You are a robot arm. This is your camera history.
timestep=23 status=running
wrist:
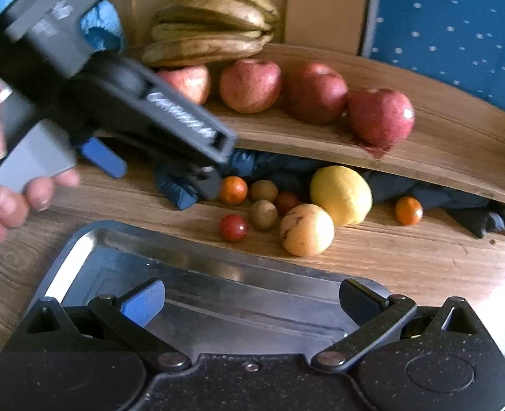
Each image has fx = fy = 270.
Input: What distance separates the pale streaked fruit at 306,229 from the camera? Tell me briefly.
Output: About 22.0 cm.
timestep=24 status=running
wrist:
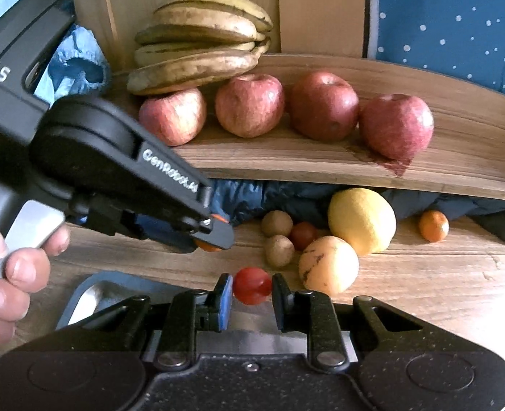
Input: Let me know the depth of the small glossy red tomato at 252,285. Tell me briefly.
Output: Approximately 13.5 cm.
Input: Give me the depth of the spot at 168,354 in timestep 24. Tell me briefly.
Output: Roughly 5.5 cm from the viewpoint.
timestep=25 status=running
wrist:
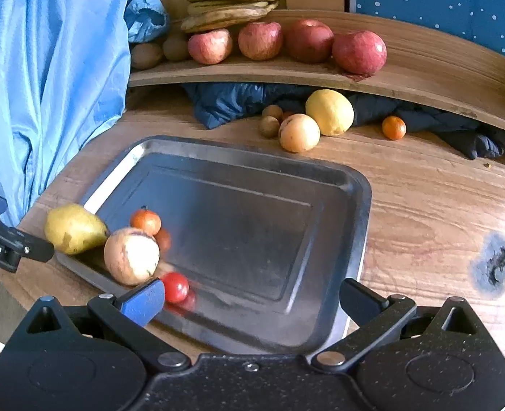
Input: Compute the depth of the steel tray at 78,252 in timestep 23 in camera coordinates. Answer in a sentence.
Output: That's 21.8 cm.
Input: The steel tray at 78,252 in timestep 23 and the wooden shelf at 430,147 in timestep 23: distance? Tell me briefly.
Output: ~39.3 cm
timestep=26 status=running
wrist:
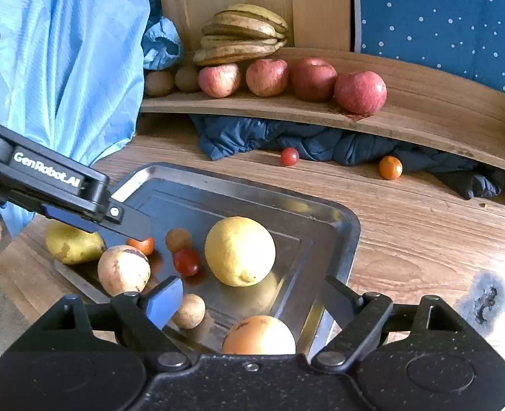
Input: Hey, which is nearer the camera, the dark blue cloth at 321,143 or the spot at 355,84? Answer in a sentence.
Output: The spot at 355,84 is nearer.
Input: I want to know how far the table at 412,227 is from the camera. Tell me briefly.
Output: 25.9 cm or so.
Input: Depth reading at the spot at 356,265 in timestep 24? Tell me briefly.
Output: About 19.6 cm.
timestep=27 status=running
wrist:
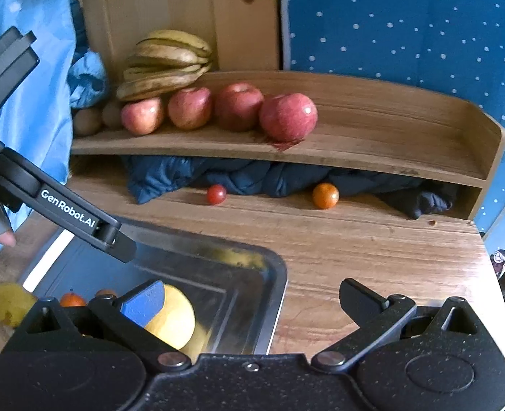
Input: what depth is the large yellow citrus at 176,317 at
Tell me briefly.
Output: 18.3 cm.
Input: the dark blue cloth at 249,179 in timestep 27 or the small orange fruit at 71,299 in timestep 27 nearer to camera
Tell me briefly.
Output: The small orange fruit, I think.
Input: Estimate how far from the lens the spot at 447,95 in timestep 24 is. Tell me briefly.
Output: Approximately 23.2 cm.
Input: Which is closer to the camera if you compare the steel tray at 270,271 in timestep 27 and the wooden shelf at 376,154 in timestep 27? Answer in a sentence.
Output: That's the steel tray.
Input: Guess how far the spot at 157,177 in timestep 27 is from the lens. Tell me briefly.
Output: Close to 35.7 cm.
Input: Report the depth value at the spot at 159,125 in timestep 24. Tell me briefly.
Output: About 22.5 cm from the camera.
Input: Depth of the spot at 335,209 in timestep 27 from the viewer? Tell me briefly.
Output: Maybe 32.7 cm.
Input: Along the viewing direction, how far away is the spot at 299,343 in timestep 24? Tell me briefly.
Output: Roughly 17.7 cm from the viewpoint.
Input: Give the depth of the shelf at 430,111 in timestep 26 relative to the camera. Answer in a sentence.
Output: I'd estimate 33.0 cm.
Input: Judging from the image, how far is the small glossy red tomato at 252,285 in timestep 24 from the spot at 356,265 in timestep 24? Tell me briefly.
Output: Somewhere around 10.2 cm.
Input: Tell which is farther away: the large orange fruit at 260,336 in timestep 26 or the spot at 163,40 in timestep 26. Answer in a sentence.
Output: The spot at 163,40 in timestep 26 is further.
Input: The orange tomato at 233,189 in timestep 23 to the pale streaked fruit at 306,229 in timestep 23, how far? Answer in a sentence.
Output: I get 8.7 cm.
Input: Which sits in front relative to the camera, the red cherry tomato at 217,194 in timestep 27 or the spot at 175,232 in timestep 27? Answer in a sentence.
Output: The spot at 175,232 in timestep 27 is the nearer one.
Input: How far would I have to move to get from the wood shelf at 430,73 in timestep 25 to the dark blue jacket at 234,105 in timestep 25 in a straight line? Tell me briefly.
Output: Straight line: 29.5 cm.
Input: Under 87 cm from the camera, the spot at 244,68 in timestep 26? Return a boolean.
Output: true
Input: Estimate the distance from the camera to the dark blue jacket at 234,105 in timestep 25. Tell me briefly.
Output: Close to 35.8 cm.
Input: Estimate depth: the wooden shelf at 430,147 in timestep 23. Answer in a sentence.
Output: I'd estimate 26.1 cm.
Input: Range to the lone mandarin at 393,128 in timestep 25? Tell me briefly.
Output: About 29.8 cm from the camera.
